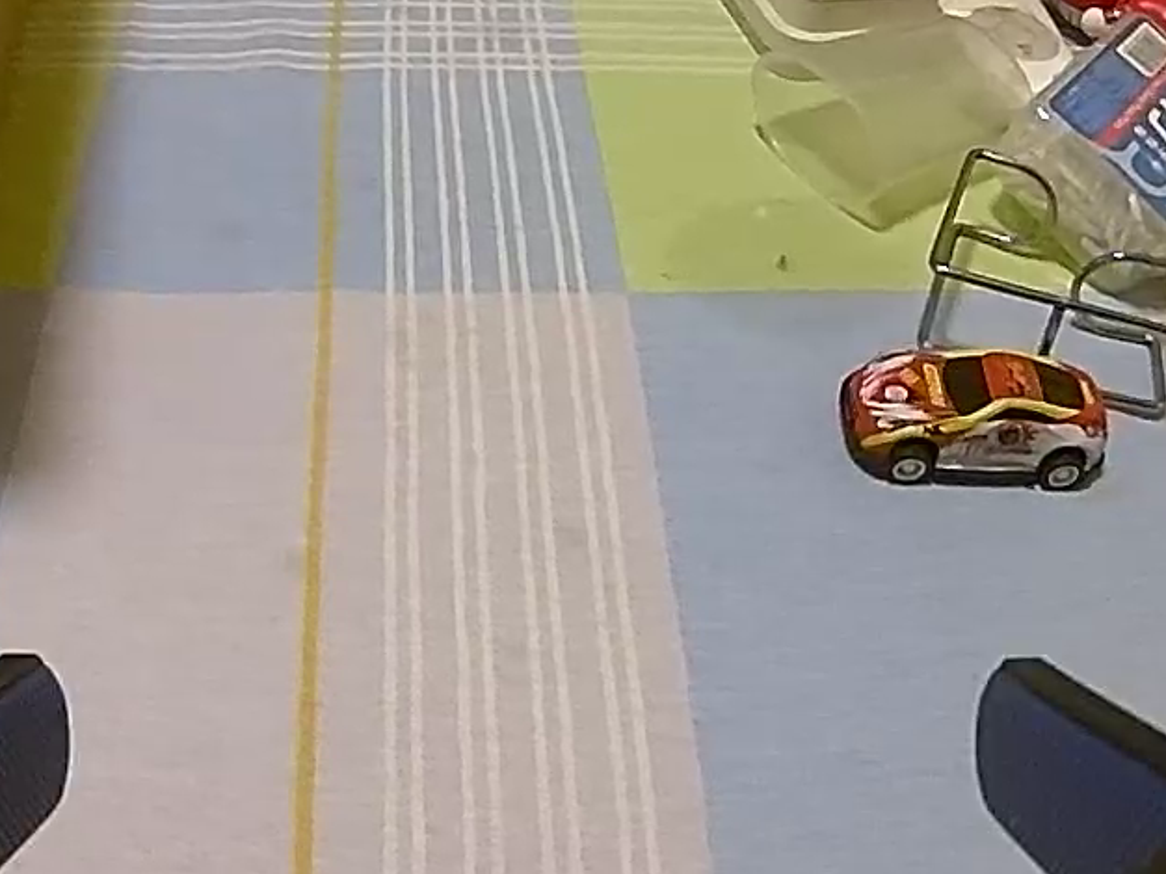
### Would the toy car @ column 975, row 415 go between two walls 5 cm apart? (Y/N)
Y

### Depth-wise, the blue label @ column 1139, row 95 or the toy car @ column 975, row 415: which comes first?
Looks like the toy car.

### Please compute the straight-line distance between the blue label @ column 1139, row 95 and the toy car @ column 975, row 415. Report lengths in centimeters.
They're about 12.9 cm apart.

